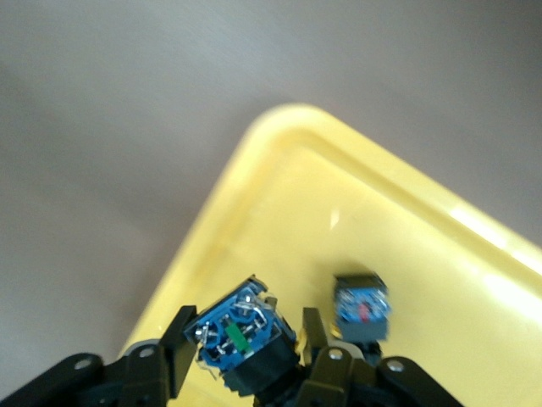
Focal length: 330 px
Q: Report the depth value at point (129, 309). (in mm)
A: 263 mm.
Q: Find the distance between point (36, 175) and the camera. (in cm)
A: 25.0 cm.
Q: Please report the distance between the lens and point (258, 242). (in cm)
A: 24.8 cm.
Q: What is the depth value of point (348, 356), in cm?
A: 11.4 cm.
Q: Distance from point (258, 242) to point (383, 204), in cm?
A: 9.6 cm.
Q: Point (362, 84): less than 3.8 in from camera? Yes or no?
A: No.
